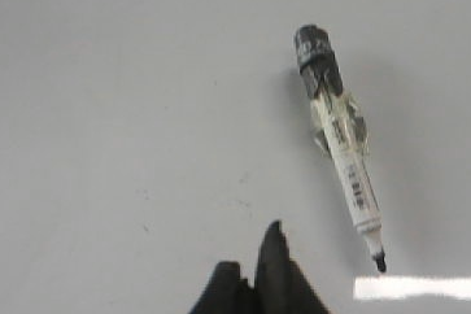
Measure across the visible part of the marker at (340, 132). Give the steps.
True span ≈ 12.0 cm
Opposite edges: (300, 29), (381, 237)
Apparent span = √((381 - 300)² + (237 - 29)²) = 223 px
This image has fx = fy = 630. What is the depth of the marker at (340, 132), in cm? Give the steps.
Depth = focal length · true span / apparent span = 630 · 12.0 / 223 = 33.9 cm
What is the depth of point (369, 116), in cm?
36.6
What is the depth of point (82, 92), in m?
0.382
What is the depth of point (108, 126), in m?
0.376
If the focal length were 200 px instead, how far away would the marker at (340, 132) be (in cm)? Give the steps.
Depth = focal length · true span / apparent span = 200 · 12.0 / 223 = 10.8 cm
